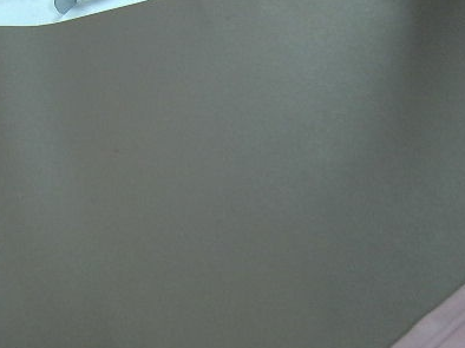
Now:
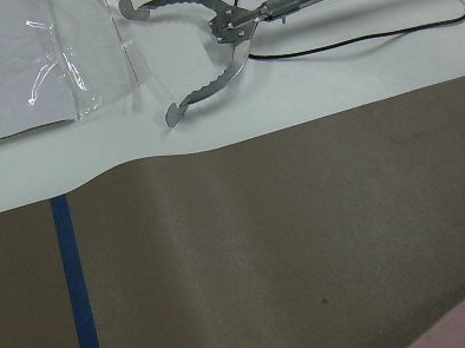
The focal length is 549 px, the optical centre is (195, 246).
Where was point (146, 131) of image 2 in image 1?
[40, 16]
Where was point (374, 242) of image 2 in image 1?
[169, 105]
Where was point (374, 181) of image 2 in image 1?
[183, 55]
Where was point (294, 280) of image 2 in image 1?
[96, 133]
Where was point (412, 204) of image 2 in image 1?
[209, 76]
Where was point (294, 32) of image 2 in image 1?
out of view
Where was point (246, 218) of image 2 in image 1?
[68, 82]
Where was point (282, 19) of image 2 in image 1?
out of view
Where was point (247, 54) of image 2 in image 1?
out of view
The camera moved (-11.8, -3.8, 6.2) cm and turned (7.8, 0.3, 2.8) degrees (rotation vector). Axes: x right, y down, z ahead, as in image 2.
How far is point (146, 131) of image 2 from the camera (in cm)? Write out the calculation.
Same point in image 1: (40, 16)
Lens distortion: small
Without the rotation = (40, 16) rotated by (-7.8, -0.3, -2.8) degrees = (35, 107)
Shift in x = 35 - 146 = -111 px
Pixels from centre = 35 - 195 = -160 px
Depth = (focal length · move right - pixels from centre · move ahead) / shift = (549 · (-11.8) - (-160) · 6.2) / (-111) = (-6478.2 - (-992)) / (-111) = -5486.2 / (-111) = 49.4 cm
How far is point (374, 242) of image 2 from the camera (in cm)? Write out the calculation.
Same point in image 1: (169, 105)
Lens distortion: small
Without the rotation = (169, 105) rotated by (-7.8, -0.3, -2.8) degrees = (162, 184)
Shift in x = 162 - 374 = -212 px
Pixels from centre = 162 - 195 = -33 px
Depth = (focal length · move right - pixels from centre · move ahead) / shift = (549 · (-11.8) - (-33) · 6.2) / (-212) = (-6478.2 - (-204.6)) / (-212) = -6273.6 / (-212) = 29.6 cm
